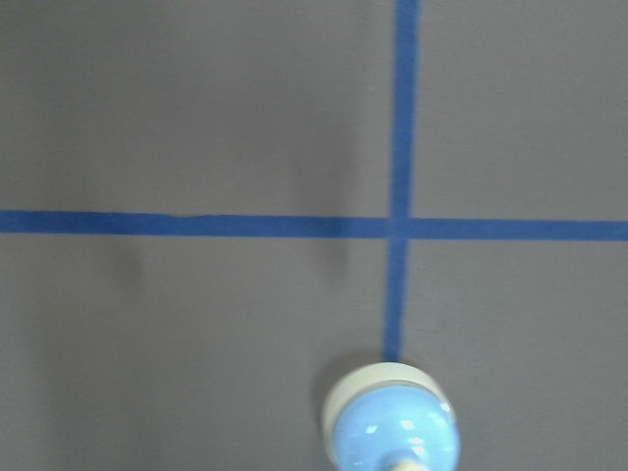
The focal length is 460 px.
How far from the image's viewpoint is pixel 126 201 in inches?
7.92

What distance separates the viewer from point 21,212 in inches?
7.83

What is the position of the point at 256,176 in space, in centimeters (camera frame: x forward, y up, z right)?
(20.3, 2.7, -2.6)

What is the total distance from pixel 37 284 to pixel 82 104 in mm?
85

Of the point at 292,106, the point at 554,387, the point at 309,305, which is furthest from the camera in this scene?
the point at 554,387

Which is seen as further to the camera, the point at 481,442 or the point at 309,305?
the point at 481,442

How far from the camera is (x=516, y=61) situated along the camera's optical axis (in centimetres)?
19.8

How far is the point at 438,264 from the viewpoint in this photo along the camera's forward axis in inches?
8.74

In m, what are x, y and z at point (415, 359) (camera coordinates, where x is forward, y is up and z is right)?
(0.234, -0.063, 0.052)

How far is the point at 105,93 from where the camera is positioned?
18.9 centimetres

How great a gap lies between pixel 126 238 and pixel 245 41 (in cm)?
10.1

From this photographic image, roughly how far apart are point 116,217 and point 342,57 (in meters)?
0.121

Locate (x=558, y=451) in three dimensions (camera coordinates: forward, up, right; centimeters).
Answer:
(25.6, -12.1, 13.8)

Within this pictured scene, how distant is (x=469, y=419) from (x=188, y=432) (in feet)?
0.490

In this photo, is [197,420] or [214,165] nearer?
[214,165]

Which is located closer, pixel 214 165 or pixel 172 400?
pixel 214 165

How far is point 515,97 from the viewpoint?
20.3 cm

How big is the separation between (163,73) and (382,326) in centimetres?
15.3

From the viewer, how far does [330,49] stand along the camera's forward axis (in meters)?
0.191

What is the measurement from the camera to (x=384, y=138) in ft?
0.666

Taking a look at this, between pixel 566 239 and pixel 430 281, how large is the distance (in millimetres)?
70

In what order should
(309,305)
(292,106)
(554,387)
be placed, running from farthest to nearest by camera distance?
(554,387), (309,305), (292,106)

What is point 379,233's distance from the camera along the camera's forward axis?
0.705ft
